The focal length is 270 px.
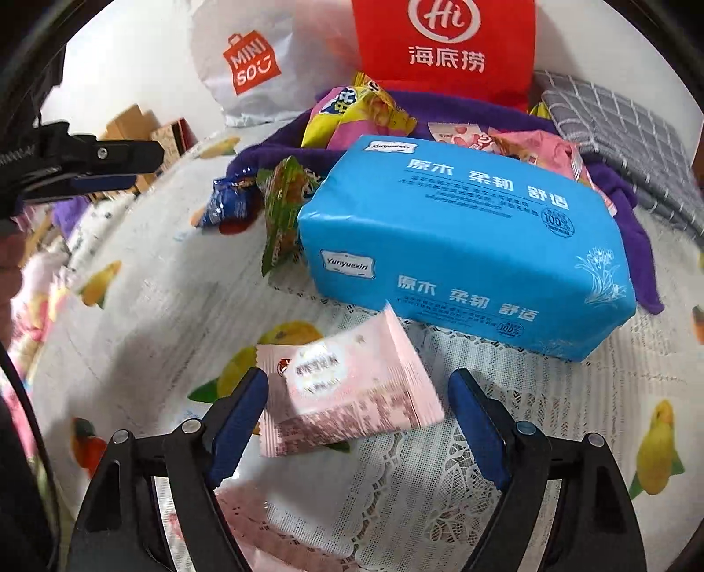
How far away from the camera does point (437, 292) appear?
11.2cm

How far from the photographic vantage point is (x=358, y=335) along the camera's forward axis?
0.11 metres

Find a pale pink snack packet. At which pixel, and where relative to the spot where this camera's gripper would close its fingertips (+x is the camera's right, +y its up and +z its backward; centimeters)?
(348, 392), offset (-0.5, 0.0, 2.7)

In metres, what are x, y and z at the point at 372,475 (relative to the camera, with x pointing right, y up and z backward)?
(0.006, -0.074, -0.097)

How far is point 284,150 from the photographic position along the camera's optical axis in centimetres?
18.8

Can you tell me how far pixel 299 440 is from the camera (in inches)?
4.06

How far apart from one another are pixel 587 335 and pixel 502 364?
46 millimetres

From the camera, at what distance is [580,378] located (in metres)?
0.10

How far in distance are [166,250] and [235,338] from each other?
0.441 ft

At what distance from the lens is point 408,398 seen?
98mm

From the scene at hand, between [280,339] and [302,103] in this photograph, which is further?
[302,103]

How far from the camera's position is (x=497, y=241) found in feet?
0.28

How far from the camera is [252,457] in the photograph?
0.339 feet

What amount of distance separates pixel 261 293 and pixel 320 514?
125 mm

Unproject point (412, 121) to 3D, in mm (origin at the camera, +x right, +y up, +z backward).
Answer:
(64, 209, -264)

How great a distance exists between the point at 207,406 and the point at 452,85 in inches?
15.92

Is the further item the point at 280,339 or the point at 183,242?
the point at 183,242

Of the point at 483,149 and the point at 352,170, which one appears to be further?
the point at 483,149
